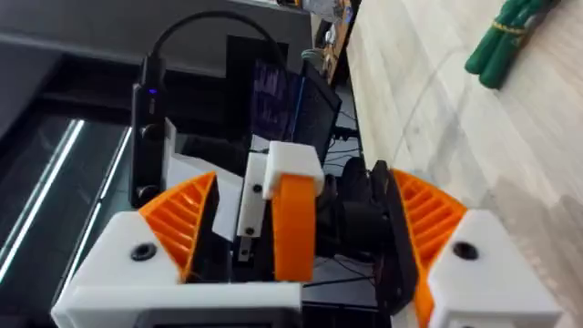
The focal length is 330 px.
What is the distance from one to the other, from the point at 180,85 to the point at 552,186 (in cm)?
338.9

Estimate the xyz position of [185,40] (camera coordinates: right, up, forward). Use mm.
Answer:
(-1018, 1092, 3072)

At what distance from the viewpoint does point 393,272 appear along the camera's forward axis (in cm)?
38.9

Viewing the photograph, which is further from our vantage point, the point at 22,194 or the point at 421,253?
the point at 22,194

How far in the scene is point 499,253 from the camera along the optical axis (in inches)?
4.50

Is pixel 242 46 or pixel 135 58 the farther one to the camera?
pixel 135 58

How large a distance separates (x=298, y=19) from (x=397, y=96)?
101.66 inches

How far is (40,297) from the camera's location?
2.392 metres

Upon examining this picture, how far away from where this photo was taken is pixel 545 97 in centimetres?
22.7

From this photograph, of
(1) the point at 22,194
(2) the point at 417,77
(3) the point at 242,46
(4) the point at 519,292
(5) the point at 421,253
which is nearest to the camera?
(4) the point at 519,292

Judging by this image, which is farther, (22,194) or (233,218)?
(22,194)

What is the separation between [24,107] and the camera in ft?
8.830

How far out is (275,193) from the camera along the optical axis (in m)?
0.198

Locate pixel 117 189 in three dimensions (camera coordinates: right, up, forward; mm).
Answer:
(-1607, -272, 2996)

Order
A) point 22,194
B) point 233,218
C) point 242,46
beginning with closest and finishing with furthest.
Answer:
point 233,218 → point 242,46 → point 22,194

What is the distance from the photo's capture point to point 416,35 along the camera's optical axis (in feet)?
1.440

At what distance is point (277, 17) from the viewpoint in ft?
9.317

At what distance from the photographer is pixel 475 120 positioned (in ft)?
0.971

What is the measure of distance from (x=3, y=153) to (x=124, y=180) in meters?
0.878

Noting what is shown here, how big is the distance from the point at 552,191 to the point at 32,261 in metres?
3.207

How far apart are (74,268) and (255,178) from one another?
9.643ft

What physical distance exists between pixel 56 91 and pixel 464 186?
3526 millimetres

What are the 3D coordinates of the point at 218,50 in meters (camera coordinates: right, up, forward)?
(-0.733, 1.024, 3.146)
